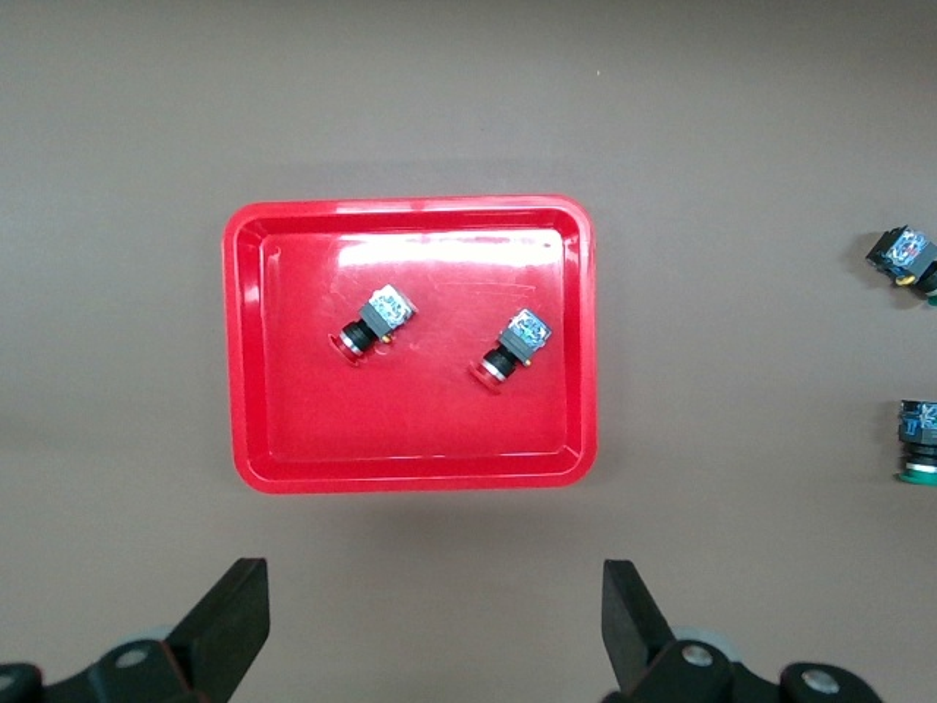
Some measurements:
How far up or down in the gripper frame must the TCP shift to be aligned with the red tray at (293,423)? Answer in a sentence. In gripper coordinates, the vertical correction needed to align with the red tray at (293,423) is 0.033 metres down.
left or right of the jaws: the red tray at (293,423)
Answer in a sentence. The side of the gripper that the red tray at (293,423) is on is the left.
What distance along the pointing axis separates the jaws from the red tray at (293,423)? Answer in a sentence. The remaining forward travel before the fingers are even with the red tray at (293,423) is 0.373 metres.
